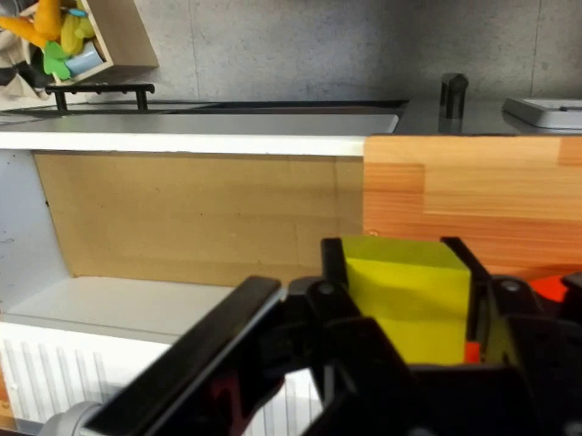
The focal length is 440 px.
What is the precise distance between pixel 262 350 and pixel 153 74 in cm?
88.4

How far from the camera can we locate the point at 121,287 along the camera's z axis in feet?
1.48

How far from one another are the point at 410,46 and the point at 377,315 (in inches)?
27.64

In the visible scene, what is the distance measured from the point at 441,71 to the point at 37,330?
26.80 inches

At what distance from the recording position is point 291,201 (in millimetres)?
382

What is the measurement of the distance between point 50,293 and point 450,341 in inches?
16.58

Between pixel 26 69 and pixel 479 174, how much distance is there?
0.97m

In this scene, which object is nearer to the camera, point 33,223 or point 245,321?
point 245,321

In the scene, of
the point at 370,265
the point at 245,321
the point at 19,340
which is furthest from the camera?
the point at 19,340

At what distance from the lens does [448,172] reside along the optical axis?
256 millimetres

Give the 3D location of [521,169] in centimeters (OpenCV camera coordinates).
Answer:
(13.1, -2.7, 24.4)

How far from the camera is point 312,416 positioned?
0.34 meters

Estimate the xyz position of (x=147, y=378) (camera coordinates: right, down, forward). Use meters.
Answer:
(-0.029, 0.032, 0.092)

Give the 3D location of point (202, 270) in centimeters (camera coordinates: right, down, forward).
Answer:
(-8.5, 5.1, 43.6)

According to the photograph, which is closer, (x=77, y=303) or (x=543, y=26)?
(x=77, y=303)

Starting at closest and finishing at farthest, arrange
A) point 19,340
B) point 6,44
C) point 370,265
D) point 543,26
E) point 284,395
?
point 370,265, point 284,395, point 19,340, point 543,26, point 6,44

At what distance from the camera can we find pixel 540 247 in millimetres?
255

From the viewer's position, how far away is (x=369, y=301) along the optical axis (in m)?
0.15

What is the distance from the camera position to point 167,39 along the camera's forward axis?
2.854 feet

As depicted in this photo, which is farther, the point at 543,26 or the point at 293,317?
the point at 543,26

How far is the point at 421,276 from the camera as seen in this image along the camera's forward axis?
14.2cm

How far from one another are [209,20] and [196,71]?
3.80 inches

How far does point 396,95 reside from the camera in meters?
0.78
